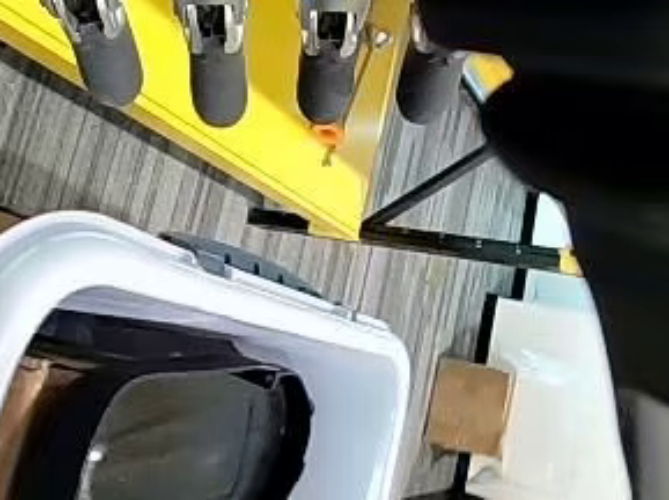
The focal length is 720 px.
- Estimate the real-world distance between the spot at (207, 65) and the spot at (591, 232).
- 12.8 centimetres
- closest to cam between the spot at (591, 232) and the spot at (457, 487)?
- the spot at (591, 232)
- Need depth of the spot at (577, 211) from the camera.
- 6.6 centimetres
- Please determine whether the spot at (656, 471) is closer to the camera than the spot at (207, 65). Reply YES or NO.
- YES
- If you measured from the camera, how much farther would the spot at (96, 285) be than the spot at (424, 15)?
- 16.0 centimetres
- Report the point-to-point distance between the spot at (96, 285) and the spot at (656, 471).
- 19.4 centimetres
